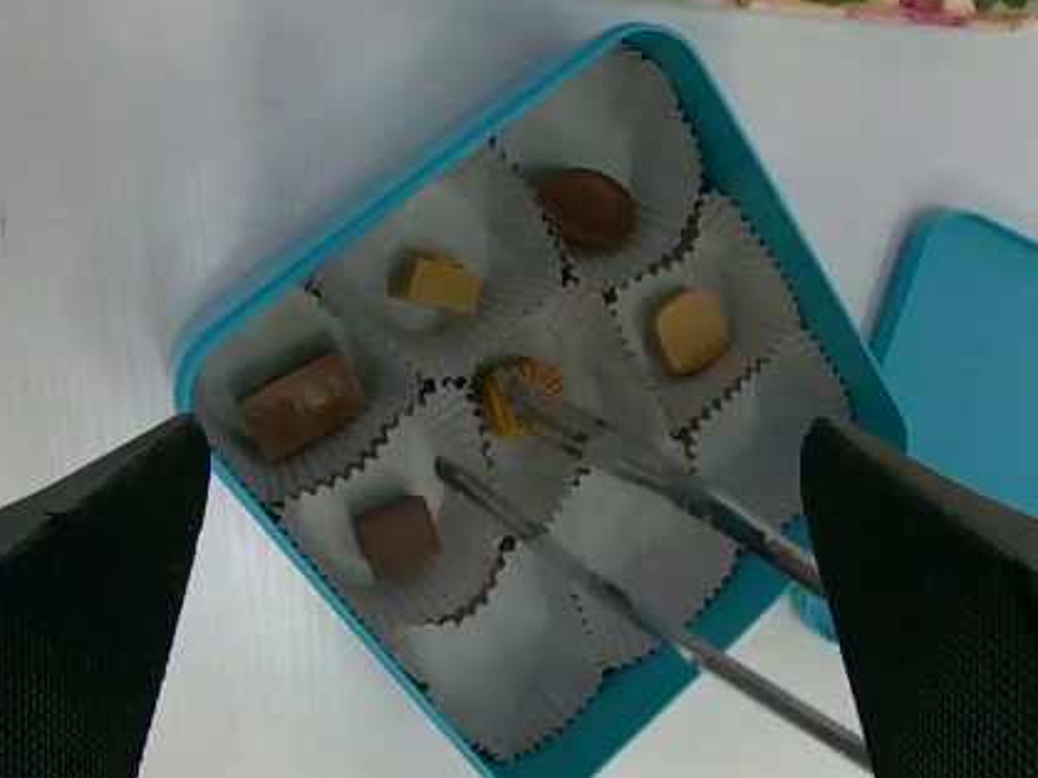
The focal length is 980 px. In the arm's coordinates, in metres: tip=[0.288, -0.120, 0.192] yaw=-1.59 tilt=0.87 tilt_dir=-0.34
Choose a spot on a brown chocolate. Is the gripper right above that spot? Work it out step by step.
Brown chocolate: at (310, 402)
Spot straight below the gripper: (324, 351)
Offset right in the picture ≈ -0.005 m
Offset up in the picture ≈ -0.015 m
Picture right, in the arm's axes = (cos(yaw), sin(yaw)) = (cos(-1.59), sin(-1.59)) = (-0.019, -1.000)
Picture up, in the arm's axes = (-sin(yaw), cos(yaw)) = (1.000, -0.019)
Move = offset right · picture right + offset up · picture up = -0.005 · (-0.019, -1.000) + (-0.015) · (1.000, -0.019) = (-0.015, 0.005) m
New position = tip + move = (0.288, -0.120) + (-0.015, 0.005) = (0.273, -0.115) m
Length of the move = √((-0.015)² + 0.005²) = 0.016 m
Lined up (within 0.02 m)? 0.016 < 0.02, so yes
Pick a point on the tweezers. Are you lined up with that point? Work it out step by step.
Tweezers: at (558, 422)
Spot straight below the gripper: (324, 351)
Offset right in the picture ≈ 0.078 m
Offset up in the picture ≈ -0.027 m
Picture right, in the arm's axes = (cos(yaw), sin(yaw)) = (cos(-1.59), sin(-1.59)) = (-0.019, -1.000)
Picture up, in the arm's axes = (-sin(yaw), cos(yaw)) = (1.000, -0.019)
Move = offset right · picture right + offset up · picture up = 0.078 · (-0.019, -1.000) + (-0.027) · (1.000, -0.019) = (-0.028, -0.077) m
New position = tip + move = (0.288, -0.120) + (-0.028, -0.077) = (0.260, -0.197) m
Length of the move = √((-0.028)² + (-0.077)²) = 0.082 m
Lined up (within 0.02 m)? 0.082 ≥ 0.02, so no
